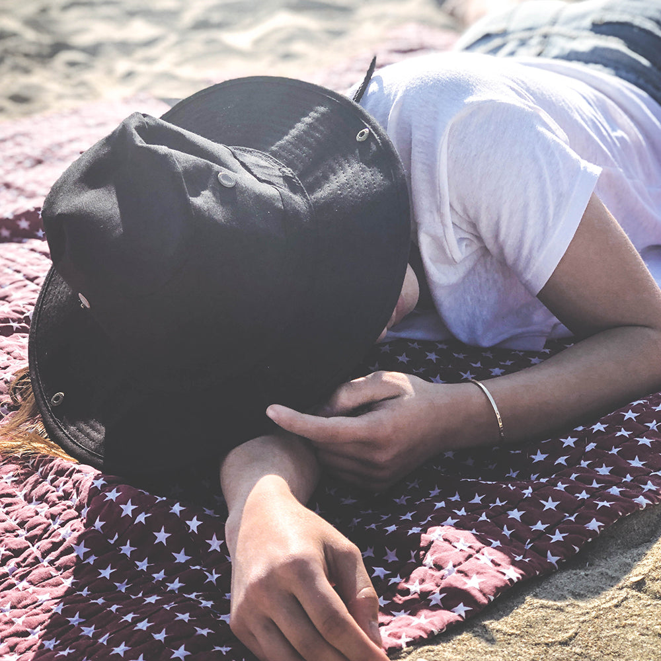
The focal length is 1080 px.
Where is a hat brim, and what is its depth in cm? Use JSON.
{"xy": [297, 361], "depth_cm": 77.6}
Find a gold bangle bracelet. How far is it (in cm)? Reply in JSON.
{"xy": [493, 406], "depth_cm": 84.1}
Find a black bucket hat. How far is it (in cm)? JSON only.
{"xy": [214, 272], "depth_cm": 72.8}
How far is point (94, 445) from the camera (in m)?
0.806
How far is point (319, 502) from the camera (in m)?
0.843
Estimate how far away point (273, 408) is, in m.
0.763
